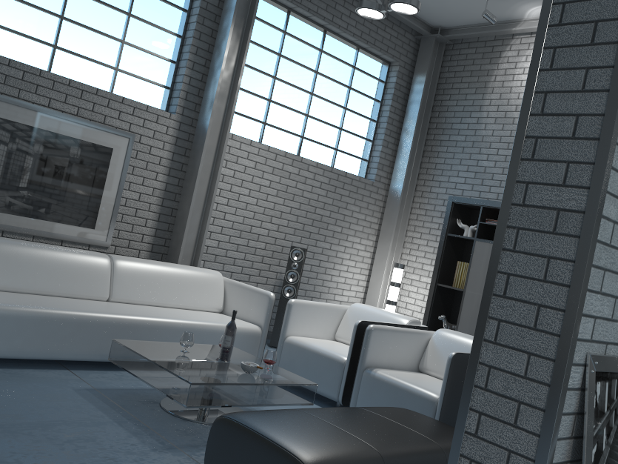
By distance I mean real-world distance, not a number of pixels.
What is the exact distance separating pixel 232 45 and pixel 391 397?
3.58m

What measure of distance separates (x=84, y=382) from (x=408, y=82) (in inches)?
219

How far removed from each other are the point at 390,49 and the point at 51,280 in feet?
16.1

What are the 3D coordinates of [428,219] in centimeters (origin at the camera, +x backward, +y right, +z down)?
(-786, 145, -15)

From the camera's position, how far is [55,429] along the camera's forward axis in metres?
3.18

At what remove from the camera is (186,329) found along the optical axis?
15.7 ft

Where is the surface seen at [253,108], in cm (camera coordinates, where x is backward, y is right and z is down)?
(-685, -58, -129)

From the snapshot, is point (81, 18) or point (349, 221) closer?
point (81, 18)

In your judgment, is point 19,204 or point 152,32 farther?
point 152,32

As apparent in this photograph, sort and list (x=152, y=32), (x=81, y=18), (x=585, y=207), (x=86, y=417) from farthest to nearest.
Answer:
(x=152, y=32)
(x=81, y=18)
(x=86, y=417)
(x=585, y=207)

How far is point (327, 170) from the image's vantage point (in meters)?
7.39

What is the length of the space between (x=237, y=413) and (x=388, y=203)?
5366 millimetres

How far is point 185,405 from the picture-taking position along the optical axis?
3.37 m

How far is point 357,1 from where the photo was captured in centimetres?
736

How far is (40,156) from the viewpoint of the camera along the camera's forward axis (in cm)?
529

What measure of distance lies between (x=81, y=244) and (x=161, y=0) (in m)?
2.33

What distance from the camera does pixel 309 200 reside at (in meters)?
7.27

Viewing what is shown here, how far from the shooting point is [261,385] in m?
3.67

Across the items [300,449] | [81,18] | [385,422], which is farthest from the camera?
[81,18]

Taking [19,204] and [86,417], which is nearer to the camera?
[86,417]

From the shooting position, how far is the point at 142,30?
5.94 m

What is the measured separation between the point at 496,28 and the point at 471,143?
4.33 ft

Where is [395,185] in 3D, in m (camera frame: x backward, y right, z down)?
(-7.92, 1.05, -0.56)
